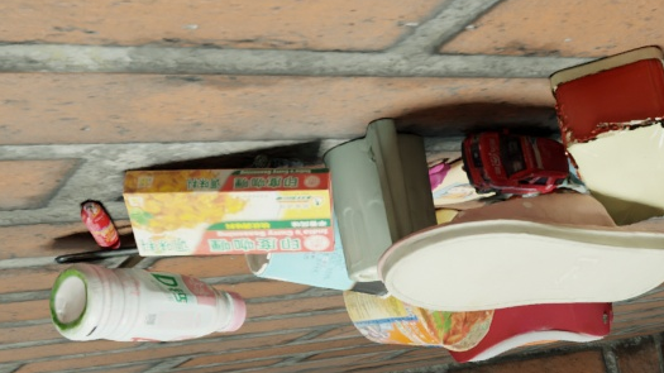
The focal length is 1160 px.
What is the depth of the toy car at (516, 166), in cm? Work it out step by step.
Edge pixels: (462, 162), (569, 162)
Actual span ≈ 9.0 cm
Span in the image = 569 - 462 = 107 px
Depth = focal length × actual span / span in the image = 1160 × 9.0 / 107 = 97.6 cm
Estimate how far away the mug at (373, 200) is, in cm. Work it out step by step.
Edge pixels: (352, 139), (379, 281)
Actual span ≈ 11.4 cm
Span in the image = √((379 - 352)² + (281 - 139)²) = 145 px
Depth = focal length × actual span / span in the image = 1160 × 11.4 / 145 = 91.2 cm
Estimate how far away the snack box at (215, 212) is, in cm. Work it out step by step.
Edge pixels: (127, 214), (333, 208)
Actual span ≈ 16.0 cm
Span in the image = √((333 - 127)² + (214 - 208)²) = 206 px
Depth = focal length × actual span / span in the image = 1160 × 16.0 / 206 = 90.1 cm
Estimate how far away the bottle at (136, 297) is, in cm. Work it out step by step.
Edge pixels: (50, 302), (245, 302)
Actual span ≈ 18.2 cm
Span in the image = 245 - 50 = 195 px
Depth = focal length × actual span / span in the image = 1160 × 18.2 / 195 = 108.3 cm
